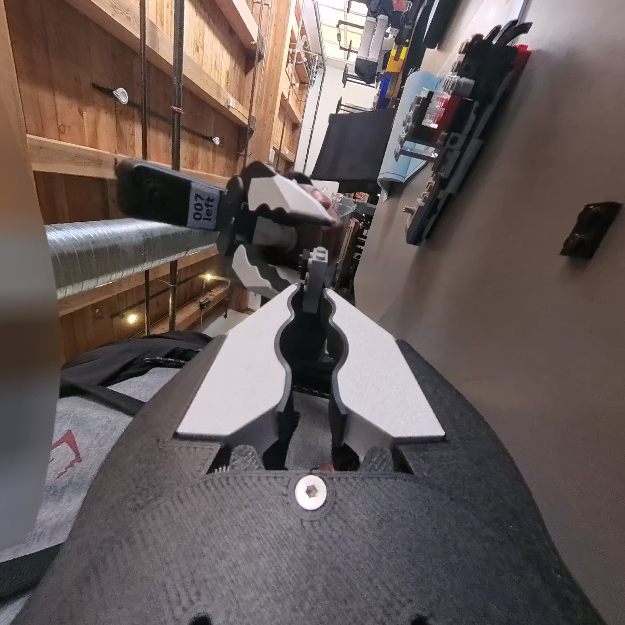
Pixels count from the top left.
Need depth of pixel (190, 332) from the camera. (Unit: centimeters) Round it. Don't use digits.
thirty-seven centimetres
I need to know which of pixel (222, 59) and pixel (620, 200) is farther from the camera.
pixel (222, 59)
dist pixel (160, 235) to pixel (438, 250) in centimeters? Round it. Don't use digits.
two hundred eighty-six centimetres
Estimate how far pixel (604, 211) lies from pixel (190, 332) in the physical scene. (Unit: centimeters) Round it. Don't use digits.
forty centimetres
